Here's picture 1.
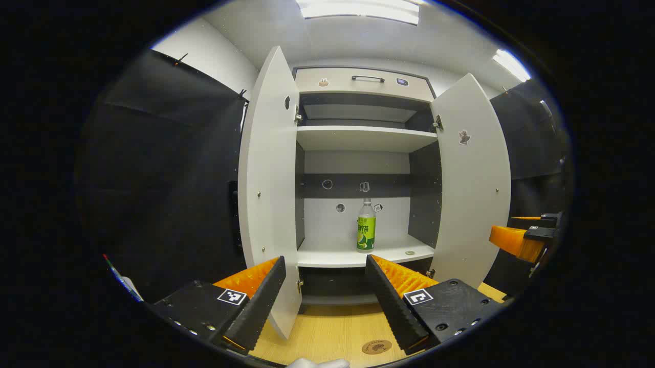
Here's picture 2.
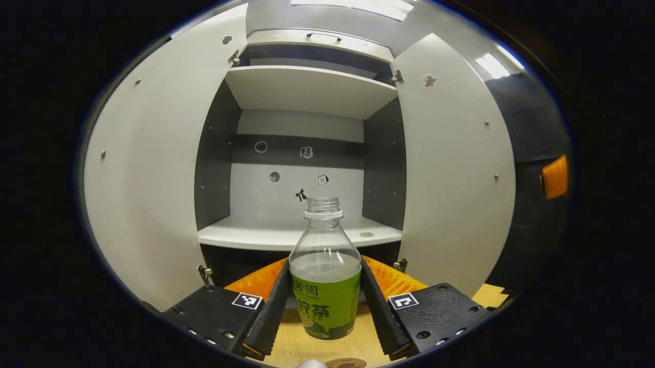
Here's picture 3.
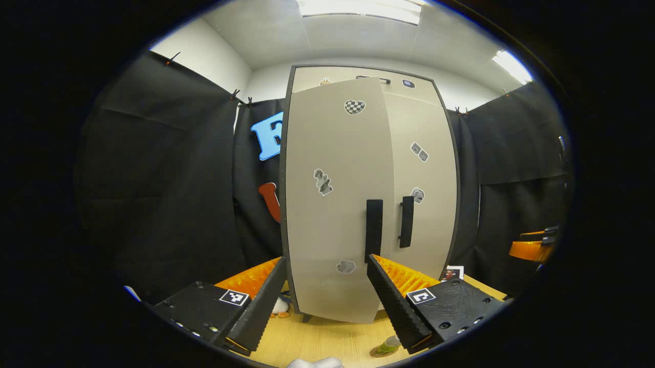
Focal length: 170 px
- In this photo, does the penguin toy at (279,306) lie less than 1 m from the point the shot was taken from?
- Yep.
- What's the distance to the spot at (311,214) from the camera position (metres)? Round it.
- Around 0.34 m.
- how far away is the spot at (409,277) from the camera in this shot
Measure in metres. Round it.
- Around 0.09 m.
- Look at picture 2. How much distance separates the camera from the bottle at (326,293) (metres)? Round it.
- Around 0.09 m.
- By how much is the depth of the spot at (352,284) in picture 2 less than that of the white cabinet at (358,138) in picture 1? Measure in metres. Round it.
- 0.40 m.
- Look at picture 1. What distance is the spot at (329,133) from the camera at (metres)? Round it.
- Around 0.46 m.
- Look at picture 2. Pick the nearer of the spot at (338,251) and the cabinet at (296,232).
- The spot at (338,251).
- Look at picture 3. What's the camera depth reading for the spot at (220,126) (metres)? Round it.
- Around 0.78 m.
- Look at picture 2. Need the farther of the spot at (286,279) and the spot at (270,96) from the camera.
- The spot at (270,96).
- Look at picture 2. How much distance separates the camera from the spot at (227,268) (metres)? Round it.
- Around 0.35 m.
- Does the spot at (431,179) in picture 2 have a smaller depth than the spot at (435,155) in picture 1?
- Yep.
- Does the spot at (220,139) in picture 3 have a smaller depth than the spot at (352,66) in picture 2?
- Nope.
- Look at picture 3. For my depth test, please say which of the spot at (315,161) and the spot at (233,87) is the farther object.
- The spot at (233,87).
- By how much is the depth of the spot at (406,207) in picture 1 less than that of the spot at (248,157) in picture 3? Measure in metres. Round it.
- 0.30 m.
